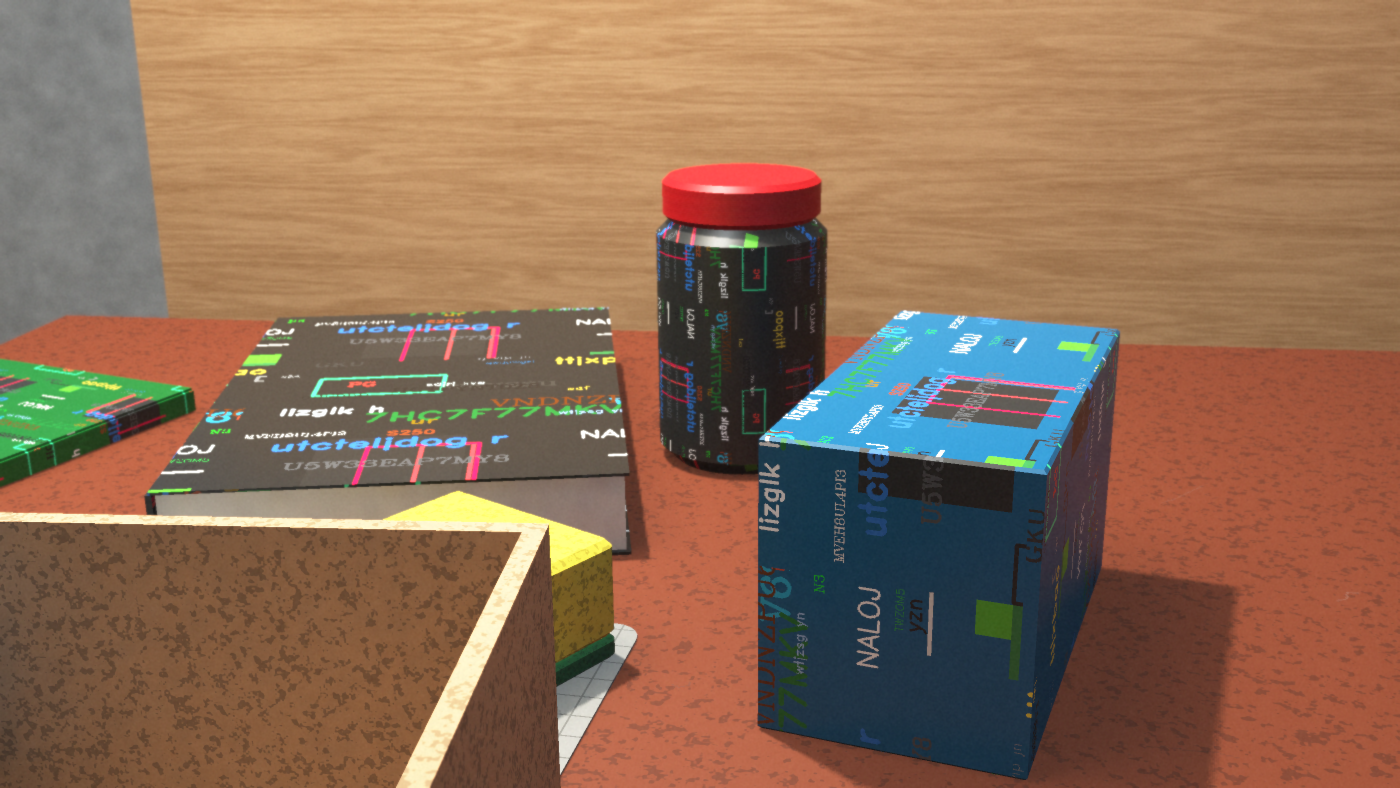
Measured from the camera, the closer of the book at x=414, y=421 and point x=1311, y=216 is the book at x=414, y=421.
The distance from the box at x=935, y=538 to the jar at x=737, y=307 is 19.0 cm.
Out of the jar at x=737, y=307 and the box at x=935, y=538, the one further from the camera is the jar.
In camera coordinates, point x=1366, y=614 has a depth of 41.1 cm.
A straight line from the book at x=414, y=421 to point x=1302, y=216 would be 51.3 cm long.
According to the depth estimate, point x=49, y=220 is 295.1 cm from the camera.
